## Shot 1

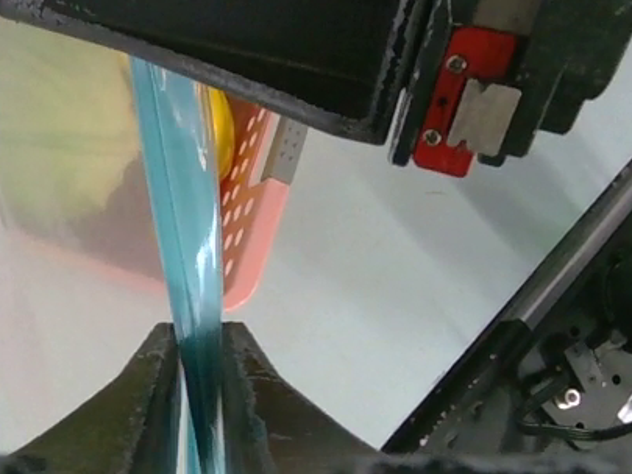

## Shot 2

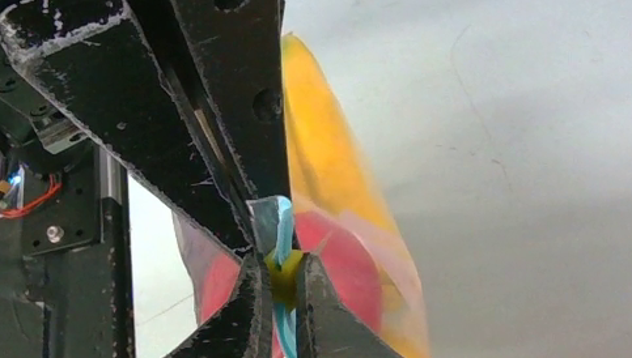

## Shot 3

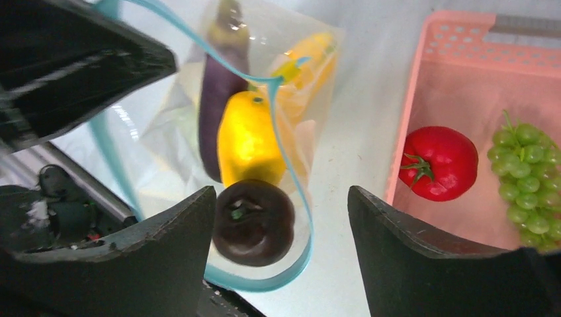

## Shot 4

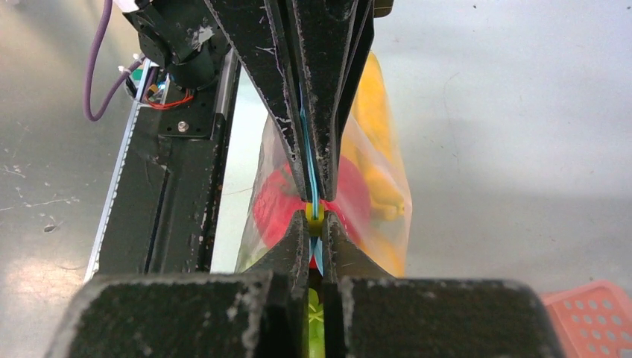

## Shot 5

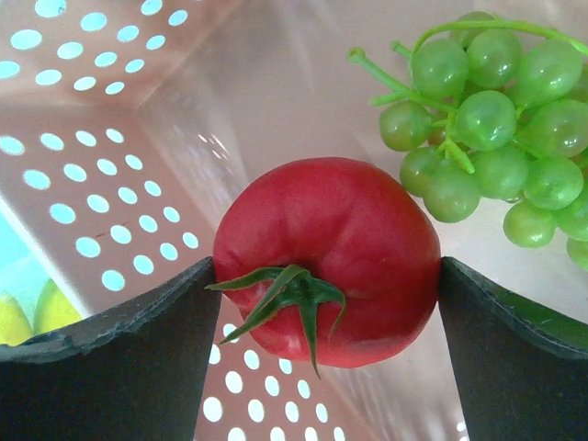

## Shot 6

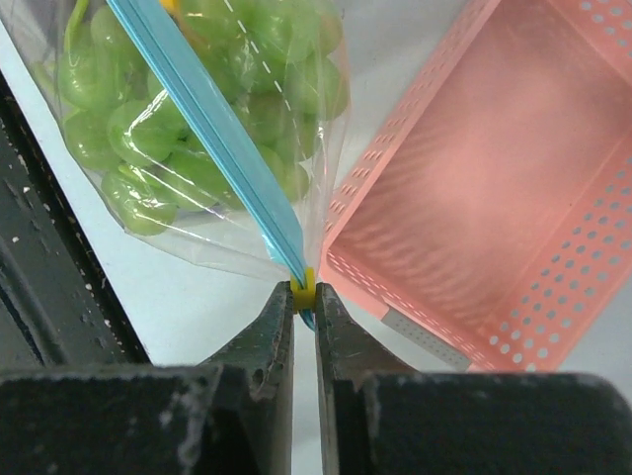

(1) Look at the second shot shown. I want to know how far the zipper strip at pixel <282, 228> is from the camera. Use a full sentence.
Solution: Seen from the camera, the zipper strip at pixel <282, 228> lies at a depth of 0.144 m.
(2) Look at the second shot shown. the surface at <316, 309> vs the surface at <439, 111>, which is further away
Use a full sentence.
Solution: Seen from the camera, of the surface at <316, 309> and the surface at <439, 111> the further one is the surface at <439, 111>.
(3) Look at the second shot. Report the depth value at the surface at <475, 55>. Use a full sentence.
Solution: The z-distance from the camera to the surface at <475, 55> is 0.500 m.
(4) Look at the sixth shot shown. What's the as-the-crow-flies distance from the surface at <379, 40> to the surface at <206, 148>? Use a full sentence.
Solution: The direct distance between the surface at <379, 40> and the surface at <206, 148> works out to 0.275 m.
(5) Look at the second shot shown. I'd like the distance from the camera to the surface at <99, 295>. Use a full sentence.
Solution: The image puts the surface at <99, 295> at a depth of 0.446 m.
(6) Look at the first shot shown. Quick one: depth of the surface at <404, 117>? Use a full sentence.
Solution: The estimated depth of the surface at <404, 117> from the camera is 0.097 m.
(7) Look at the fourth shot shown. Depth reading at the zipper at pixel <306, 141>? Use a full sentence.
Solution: The estimated depth of the zipper at pixel <306, 141> from the camera is 0.118 m.
